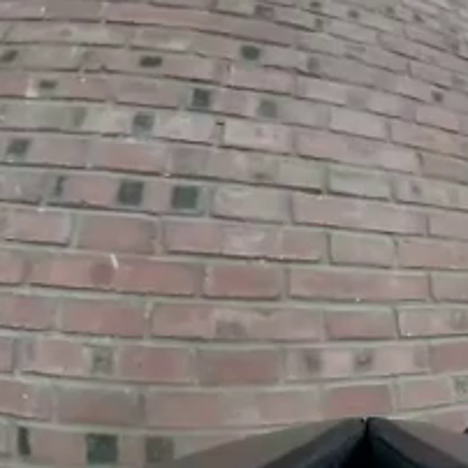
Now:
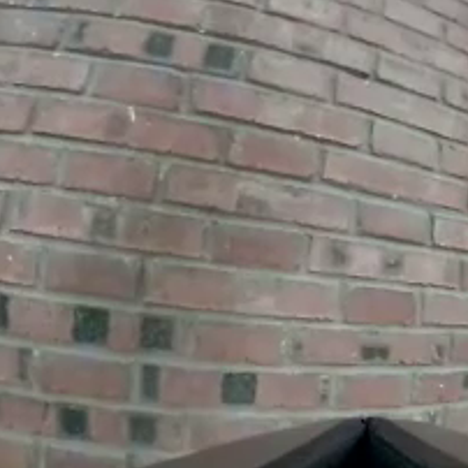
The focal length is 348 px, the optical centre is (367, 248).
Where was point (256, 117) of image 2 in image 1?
[223, 248]
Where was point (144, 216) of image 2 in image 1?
[136, 351]
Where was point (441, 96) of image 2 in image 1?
[391, 195]
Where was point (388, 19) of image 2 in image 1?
[333, 131]
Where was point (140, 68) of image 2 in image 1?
[115, 217]
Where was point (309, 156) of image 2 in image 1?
[274, 277]
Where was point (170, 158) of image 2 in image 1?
[152, 297]
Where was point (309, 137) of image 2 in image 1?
[273, 260]
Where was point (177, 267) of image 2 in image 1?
[170, 393]
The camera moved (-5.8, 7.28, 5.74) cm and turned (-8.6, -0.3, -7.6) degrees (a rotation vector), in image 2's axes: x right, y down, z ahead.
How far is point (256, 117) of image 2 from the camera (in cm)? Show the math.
Same point in image 1: (223, 248)
Lens distortion: too large to triangulate
Depth by eye ≈ 43.4 cm
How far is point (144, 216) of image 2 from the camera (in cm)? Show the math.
Same point in image 1: (136, 351)
Lens distortion: too large to triangulate
Depth by eye ≈ 37.6 cm
